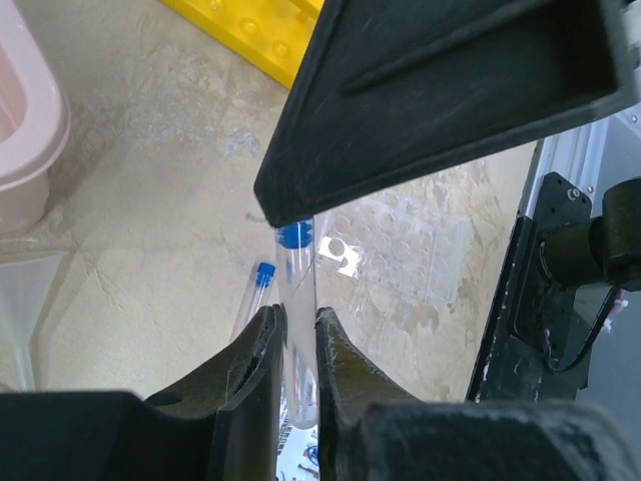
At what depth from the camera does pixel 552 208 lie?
46.8cm

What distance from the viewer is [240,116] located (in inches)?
14.00

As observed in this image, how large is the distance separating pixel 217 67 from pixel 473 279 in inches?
11.83

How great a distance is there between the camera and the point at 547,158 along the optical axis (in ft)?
1.62

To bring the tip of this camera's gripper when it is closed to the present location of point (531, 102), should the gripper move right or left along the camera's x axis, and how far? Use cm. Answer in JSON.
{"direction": "right", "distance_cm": 5.0}

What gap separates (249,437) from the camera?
0.07 m

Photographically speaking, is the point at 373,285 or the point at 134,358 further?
the point at 373,285

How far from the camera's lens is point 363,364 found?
9.3 centimetres

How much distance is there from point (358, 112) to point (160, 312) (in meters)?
0.25

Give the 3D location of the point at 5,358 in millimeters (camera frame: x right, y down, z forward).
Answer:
(-189, 71, 256)

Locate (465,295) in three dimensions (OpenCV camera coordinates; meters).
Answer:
(0.138, 0.052, 0.407)

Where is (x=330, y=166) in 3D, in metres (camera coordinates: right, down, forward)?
(0.002, -0.017, 0.100)

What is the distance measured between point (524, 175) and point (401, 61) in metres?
0.45

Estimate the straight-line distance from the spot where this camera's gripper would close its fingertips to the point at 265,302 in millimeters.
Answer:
185

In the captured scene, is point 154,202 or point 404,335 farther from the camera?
point 404,335

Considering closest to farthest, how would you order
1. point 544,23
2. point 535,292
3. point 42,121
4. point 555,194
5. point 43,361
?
point 544,23 → point 42,121 → point 43,361 → point 535,292 → point 555,194

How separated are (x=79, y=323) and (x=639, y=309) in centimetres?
57.8

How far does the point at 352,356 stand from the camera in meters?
0.10

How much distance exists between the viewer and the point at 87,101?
30.9 cm

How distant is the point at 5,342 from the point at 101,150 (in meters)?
0.14

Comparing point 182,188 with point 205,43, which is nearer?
point 182,188

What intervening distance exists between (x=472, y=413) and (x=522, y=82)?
77 millimetres

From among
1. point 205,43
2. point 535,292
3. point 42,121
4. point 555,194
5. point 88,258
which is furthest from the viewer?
point 555,194

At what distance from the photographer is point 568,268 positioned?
0.41 meters

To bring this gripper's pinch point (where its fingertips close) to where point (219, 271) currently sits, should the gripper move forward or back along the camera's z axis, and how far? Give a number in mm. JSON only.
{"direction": "forward", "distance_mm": 172}

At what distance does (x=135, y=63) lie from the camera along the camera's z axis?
330 millimetres

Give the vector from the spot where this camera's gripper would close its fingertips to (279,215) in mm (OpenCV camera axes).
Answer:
(-3, -32, -42)
